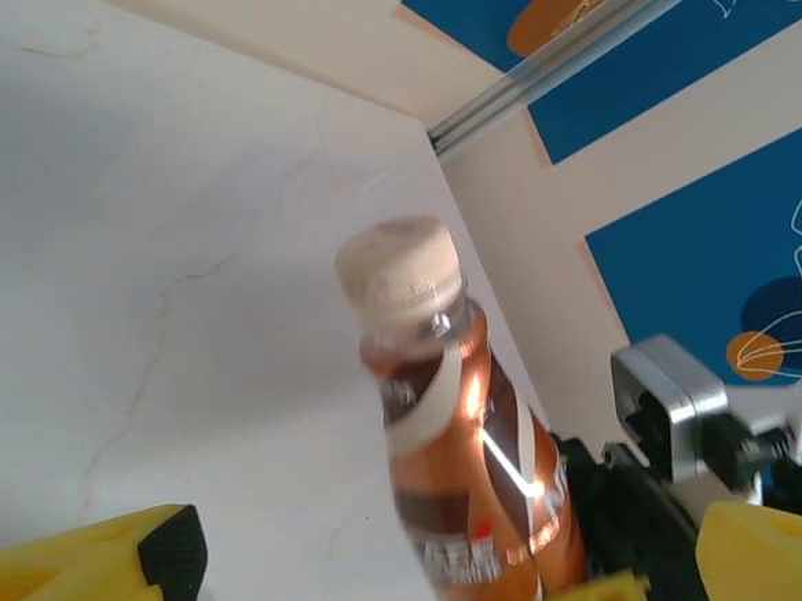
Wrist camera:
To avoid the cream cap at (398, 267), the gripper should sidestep right.
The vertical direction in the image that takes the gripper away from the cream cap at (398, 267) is down.
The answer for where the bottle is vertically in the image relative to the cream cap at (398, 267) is down.
